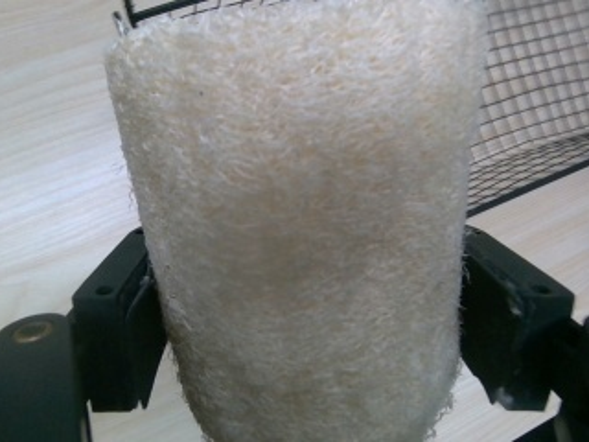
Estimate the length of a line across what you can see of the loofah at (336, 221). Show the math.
Physical span ~ 5.2 cm
Edges: (142, 221), (464, 221)
Span in the image = 464 - 142 = 322 px
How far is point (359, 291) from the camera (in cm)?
6.1
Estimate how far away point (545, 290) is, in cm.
7.0
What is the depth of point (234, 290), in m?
0.06
